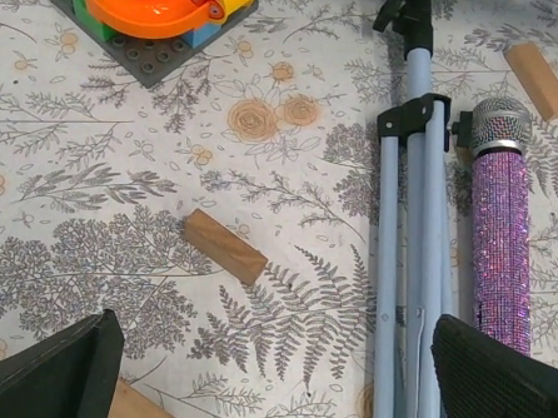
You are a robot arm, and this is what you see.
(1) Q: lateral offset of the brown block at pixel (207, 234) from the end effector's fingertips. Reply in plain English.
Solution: 4.7 cm to the left.
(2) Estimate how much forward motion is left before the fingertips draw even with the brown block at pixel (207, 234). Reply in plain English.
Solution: Still 15.5 cm.
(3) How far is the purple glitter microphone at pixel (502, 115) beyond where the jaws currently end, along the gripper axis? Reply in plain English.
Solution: Approx. 26.9 cm.
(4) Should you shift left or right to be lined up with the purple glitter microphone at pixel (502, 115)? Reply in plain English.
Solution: Should be right.
